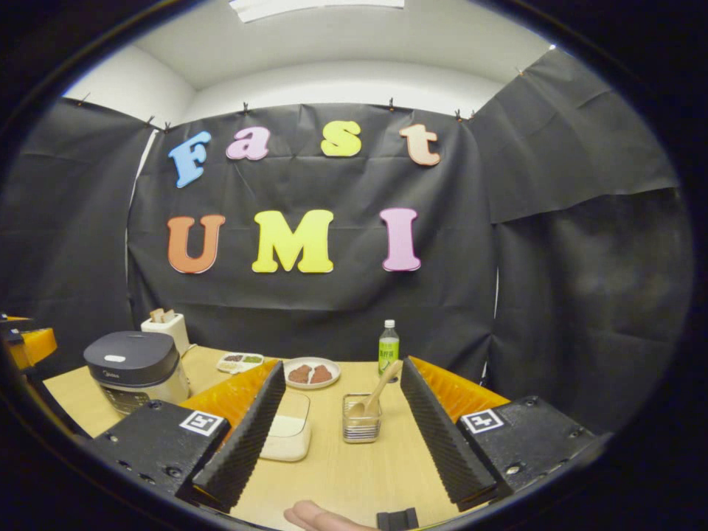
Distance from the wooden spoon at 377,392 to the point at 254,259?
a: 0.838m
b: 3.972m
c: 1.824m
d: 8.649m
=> a
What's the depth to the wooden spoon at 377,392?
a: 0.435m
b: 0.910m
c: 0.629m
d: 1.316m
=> a
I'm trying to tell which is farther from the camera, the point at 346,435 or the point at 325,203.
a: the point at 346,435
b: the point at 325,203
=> b
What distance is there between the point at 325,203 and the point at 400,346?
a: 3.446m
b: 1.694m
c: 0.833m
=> c
